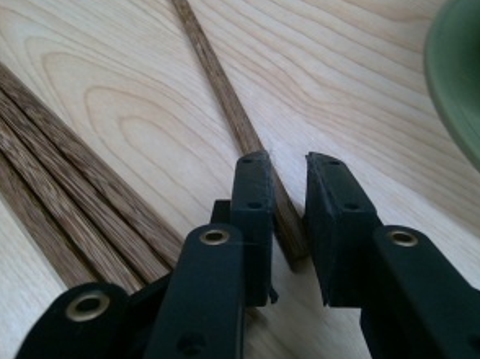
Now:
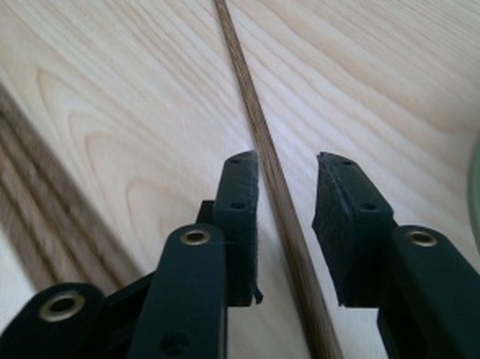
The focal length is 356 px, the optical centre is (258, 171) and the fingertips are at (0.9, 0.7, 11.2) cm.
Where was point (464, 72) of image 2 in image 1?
out of view
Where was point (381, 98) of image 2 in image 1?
[333, 0]
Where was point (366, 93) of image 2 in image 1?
out of view
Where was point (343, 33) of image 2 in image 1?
out of view
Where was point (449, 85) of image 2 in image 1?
out of view
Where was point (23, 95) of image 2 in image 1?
out of view
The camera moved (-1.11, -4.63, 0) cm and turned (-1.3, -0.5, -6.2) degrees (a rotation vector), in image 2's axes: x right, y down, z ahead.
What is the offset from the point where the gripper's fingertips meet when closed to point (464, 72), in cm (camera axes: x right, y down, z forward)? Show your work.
Match in image 1: out of view, so can't triangulate
Depth ≈ 17.6 cm
Right of the camera = (x − centre x) × depth ÷ focal length = (464 − 258) × 17.6 ÷ 356 = 10.2 cm
Down from the camera = (y − centre y) × depth ÷ focal length = (72 − 171) × 17.6 ÷ 356 = -4.9 cm
From the fingertips = (right, down, depth) − fingertips = (10.2, -4.9, 17.6) − (0.9, 0.7, 11.2) = (9.3, -5.6, 6.4) cm
Would the fingertips close on that exact spot? no
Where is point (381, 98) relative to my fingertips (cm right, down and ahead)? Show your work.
Match in image 1: (333, 0)
Lens distortion: small
Corrected for the turn = (333, 0) rotated by (1.3, 0.5, 6.2) degrees = (356, -1)
Disparity in y = -1 − 98 = -99 px
Pixels from centre = -1 − 171 = -172 px
Depth = (focal length × move down − pixels from centre × move ahead) ÷ disparity = (356 × (-4.63) − (-172) × 0) ÷ (-99) = (-1648.28 − 0) ÷ (-99) = -1648.28 ÷ (-99) = 16.6 cm
Right of the camera = (x − centre x) × depth ÷ focal length = (381 − 258) × 16.6 ÷ 356 = 5.7 cm
Down from the camera = (y − centre y) × depth ÷ focal length = (98 − 171) × 16.6 ÷ 356 = -3.4 cm
From the fingertips = (right, down, depth) − fingertips = (5.7, -3.4, 16.6) − (0.9, 0.7, 11.2) = (4.8, -4.1, 5.4) cm
Would the fingertips close on that exact spot? no
